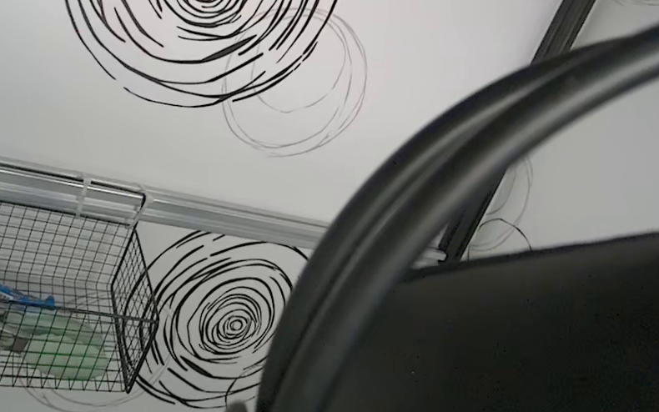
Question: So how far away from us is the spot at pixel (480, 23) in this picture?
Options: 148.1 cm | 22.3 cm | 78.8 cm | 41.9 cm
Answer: 78.8 cm

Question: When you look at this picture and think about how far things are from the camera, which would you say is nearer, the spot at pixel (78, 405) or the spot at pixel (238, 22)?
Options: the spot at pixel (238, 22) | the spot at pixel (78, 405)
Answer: the spot at pixel (238, 22)

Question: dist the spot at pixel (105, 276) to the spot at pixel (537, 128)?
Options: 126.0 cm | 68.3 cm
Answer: 68.3 cm

